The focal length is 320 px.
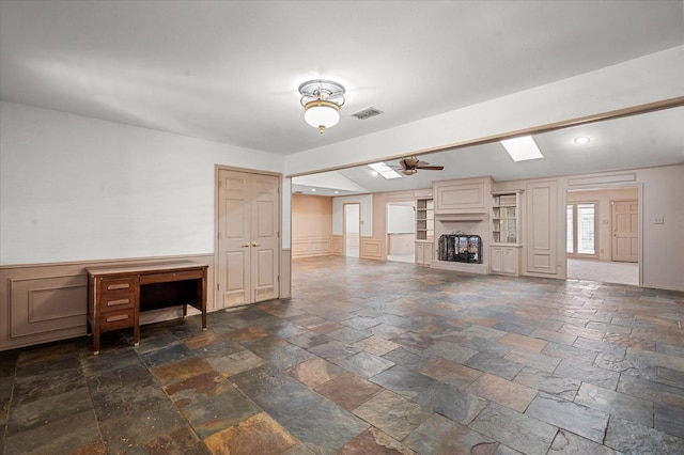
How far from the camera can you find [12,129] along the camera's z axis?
126 inches

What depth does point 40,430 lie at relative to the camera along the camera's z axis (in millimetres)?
1976

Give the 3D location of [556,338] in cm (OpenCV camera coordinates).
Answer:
(241, 124, 359)

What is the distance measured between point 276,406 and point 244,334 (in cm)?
156

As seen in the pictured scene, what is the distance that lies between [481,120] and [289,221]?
11.3ft

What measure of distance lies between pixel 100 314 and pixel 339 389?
2.47 meters

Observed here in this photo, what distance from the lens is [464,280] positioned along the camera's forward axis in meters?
7.20

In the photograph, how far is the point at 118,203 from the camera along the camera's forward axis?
12.4ft

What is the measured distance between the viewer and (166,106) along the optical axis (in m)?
3.24

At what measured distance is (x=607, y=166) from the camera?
6.59m

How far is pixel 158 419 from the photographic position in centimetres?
209

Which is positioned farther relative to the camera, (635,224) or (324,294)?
(635,224)

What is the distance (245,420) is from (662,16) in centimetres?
348

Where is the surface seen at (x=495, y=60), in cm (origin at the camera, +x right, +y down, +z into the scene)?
(111, -121, 231)

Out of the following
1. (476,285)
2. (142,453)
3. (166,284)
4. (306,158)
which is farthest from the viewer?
(476,285)

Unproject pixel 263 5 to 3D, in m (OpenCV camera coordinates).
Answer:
(-0.43, -1.21, 1.75)

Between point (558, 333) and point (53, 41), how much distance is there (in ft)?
17.4

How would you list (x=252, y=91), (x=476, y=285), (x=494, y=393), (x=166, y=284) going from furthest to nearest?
(x=476, y=285) → (x=166, y=284) → (x=252, y=91) → (x=494, y=393)

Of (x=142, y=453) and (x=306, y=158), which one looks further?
(x=306, y=158)

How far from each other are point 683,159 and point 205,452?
8.55 m

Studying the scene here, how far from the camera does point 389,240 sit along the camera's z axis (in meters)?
11.8

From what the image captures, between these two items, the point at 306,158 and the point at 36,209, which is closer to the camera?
the point at 36,209

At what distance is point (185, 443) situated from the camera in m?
1.85
